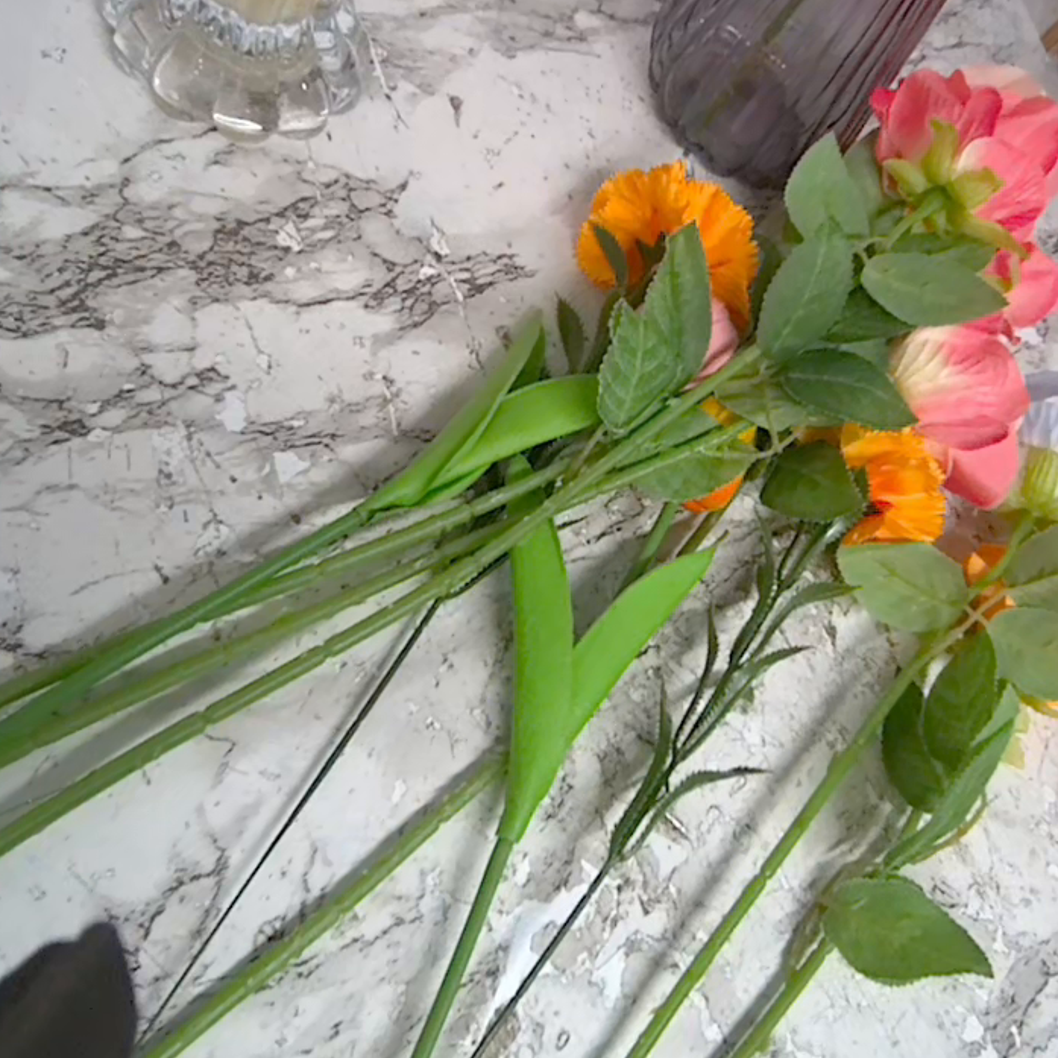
Before I pick it up, is the pink bloom located at (954,371) wider than 3.3 in? Yes or no? no
Based on this photo, what's the distance between the long green rose stem located at (862,744) and the pink bloom located at (954,371)? Measure in inches. 5 in
